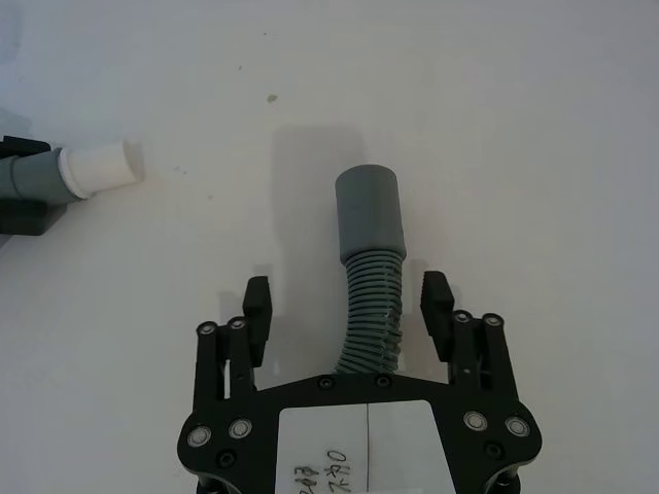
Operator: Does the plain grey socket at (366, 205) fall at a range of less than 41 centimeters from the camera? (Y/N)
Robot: Y
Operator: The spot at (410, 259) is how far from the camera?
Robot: It's roughly 20.2 centimeters from the lens.
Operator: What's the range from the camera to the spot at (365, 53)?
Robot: Roughly 24.3 centimeters.
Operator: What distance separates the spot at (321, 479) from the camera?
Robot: The depth is 9.4 centimeters.
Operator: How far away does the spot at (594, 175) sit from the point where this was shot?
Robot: It's 21.6 centimeters away.
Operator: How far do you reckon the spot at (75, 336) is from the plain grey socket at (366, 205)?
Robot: Roughly 15.2 centimeters.
